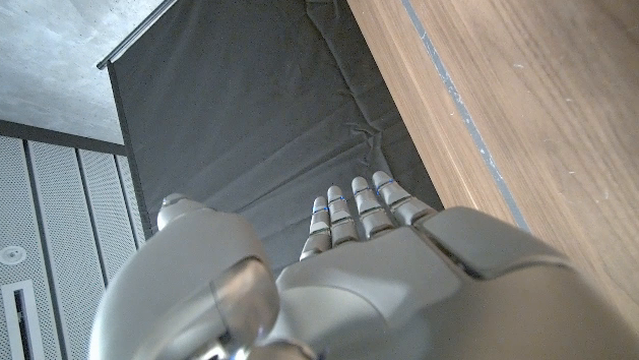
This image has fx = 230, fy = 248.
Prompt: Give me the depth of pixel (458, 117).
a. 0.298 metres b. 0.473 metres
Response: a.

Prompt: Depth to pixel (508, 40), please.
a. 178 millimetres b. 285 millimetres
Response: a.

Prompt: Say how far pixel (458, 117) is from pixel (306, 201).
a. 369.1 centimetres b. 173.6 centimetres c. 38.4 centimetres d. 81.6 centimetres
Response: c.

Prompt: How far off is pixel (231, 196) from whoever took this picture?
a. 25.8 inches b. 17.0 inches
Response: a.

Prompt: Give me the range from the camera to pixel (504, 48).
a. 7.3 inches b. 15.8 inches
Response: a.

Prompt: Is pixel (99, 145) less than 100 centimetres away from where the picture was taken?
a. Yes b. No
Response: b.

